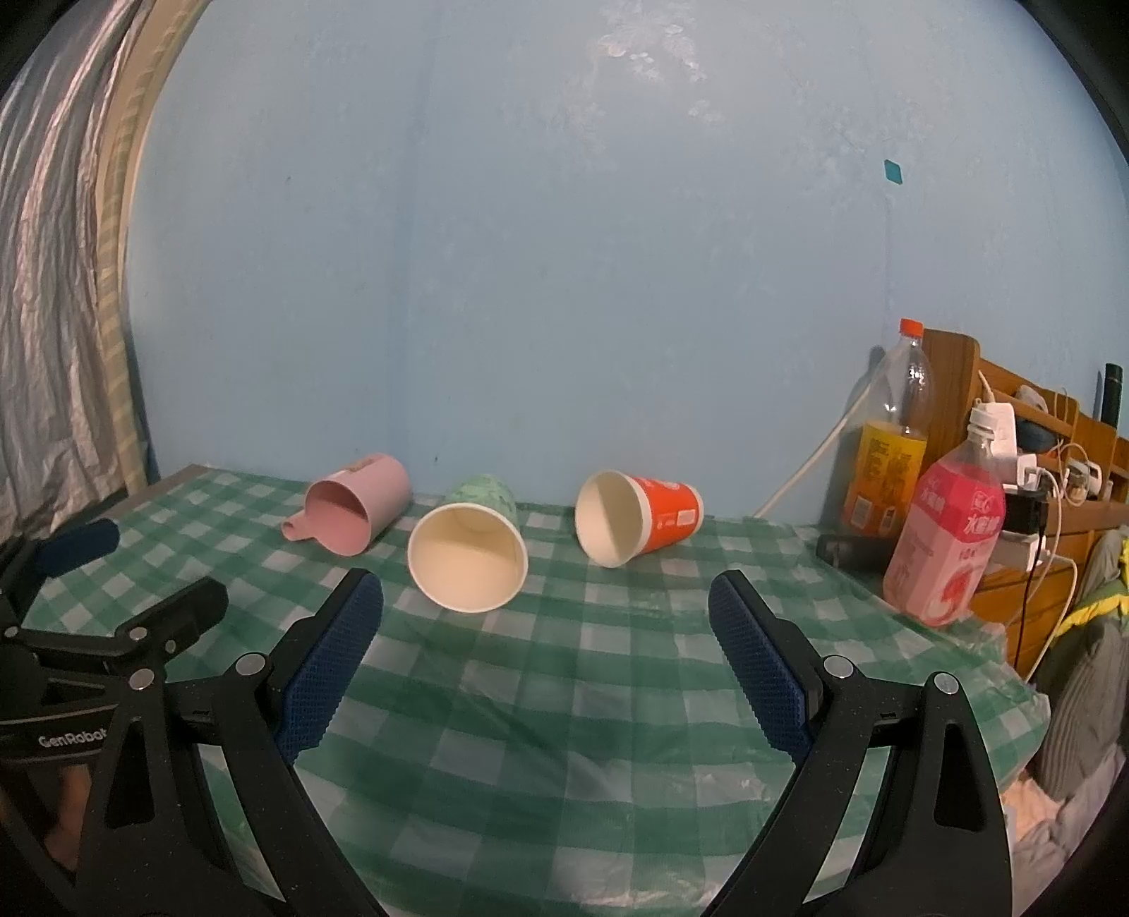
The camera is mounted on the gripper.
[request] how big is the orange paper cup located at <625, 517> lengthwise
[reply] about 11.8 cm
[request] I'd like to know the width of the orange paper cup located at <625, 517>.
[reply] about 7.3 cm
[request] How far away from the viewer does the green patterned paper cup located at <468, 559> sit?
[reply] about 34.7 cm
